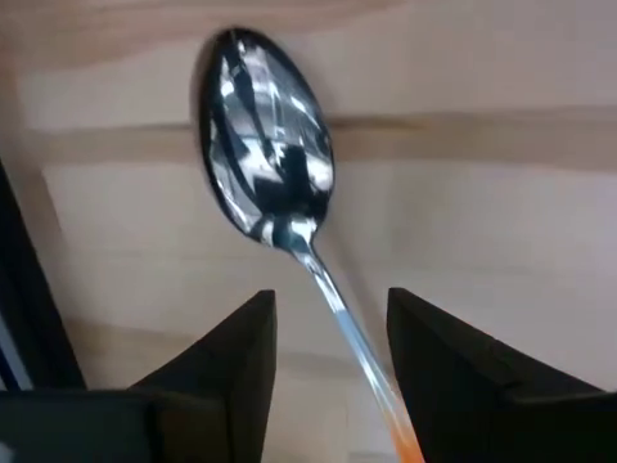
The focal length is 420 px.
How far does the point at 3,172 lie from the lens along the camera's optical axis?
0.132 meters

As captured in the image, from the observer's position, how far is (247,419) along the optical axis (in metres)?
0.071

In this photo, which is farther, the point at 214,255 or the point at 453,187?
the point at 214,255

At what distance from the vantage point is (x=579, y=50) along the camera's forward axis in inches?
3.54

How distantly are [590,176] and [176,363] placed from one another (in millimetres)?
100

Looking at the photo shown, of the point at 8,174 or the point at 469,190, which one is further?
the point at 8,174

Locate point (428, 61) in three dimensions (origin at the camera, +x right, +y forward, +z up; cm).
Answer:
(2.7, 9.6, 3.9)

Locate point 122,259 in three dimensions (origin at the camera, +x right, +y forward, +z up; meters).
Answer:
(-0.063, 0.139, -0.009)

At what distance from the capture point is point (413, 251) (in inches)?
4.58

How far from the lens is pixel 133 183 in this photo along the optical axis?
0.413 feet

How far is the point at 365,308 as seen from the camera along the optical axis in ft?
0.417

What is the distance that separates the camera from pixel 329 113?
0.347 ft

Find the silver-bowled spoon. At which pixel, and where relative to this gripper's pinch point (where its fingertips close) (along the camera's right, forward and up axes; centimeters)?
[268,147], offset (-1.6, -0.2, 4.2)

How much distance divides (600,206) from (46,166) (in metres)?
0.157

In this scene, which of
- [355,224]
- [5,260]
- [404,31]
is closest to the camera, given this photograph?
[404,31]

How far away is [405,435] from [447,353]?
0.086 metres

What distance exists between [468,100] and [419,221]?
3.2cm

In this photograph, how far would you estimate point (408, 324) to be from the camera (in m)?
0.090
